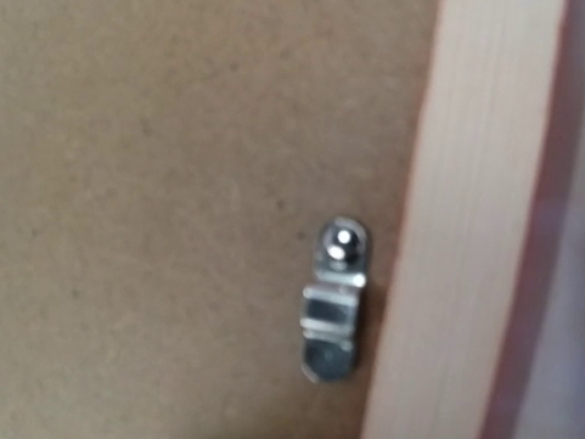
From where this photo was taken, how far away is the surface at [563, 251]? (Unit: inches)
3.2 inches
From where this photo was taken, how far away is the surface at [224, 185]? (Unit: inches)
3.9 inches
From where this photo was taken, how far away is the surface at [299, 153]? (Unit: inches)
3.6 inches
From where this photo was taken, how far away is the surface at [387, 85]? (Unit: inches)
3.4 inches
